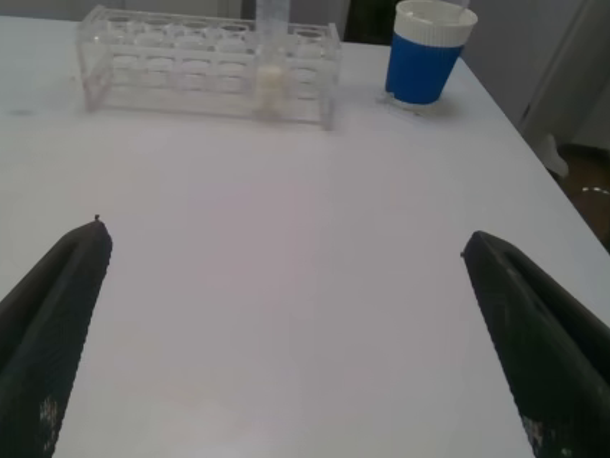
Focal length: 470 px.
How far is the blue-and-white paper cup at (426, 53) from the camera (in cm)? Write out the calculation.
Physical size ≈ 6.2 cm
Edge pixels: (392, 49), (456, 58)
Size in the image = sqrt((456 - 392)^2 + (58 - 49)^2) = 65 px
Distance from the camera = focal length * physical size / size in the image = 470 * 6.2 / 65 = 44.8 cm
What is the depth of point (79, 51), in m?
0.419
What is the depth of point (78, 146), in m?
0.407
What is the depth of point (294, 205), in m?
0.362
